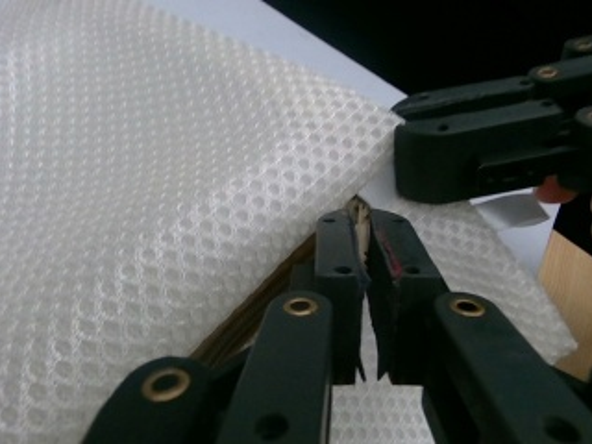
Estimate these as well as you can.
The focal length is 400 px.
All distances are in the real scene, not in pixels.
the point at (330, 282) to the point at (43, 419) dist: 6.8 cm
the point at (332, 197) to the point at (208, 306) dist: 4.1 cm
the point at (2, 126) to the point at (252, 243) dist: 13.6 cm
